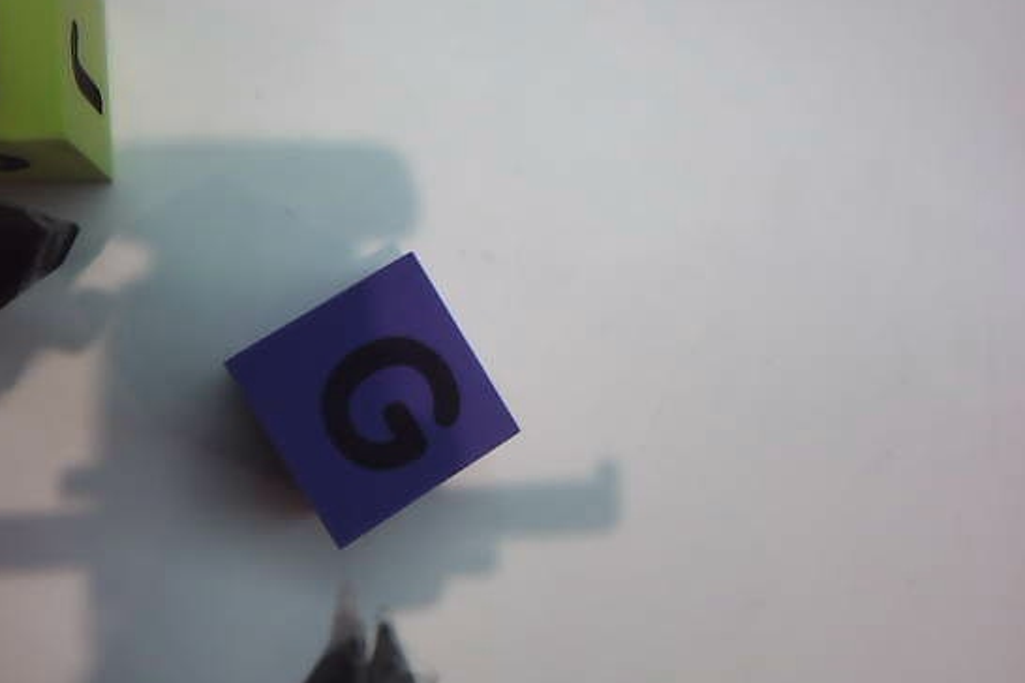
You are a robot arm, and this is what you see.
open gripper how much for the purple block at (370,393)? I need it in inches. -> 1.9in
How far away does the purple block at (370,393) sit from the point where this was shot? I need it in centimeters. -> 19.7cm
